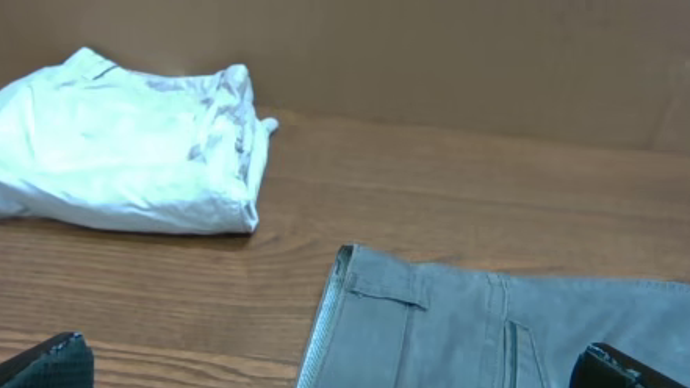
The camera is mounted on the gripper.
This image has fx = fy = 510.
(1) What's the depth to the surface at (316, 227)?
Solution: 421 mm.
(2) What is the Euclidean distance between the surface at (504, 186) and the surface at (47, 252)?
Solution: 406 mm.
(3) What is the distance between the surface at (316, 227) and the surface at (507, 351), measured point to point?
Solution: 174 mm.
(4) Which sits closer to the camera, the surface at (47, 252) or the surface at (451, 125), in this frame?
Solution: The surface at (47, 252).
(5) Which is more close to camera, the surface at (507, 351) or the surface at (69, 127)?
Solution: The surface at (507, 351).
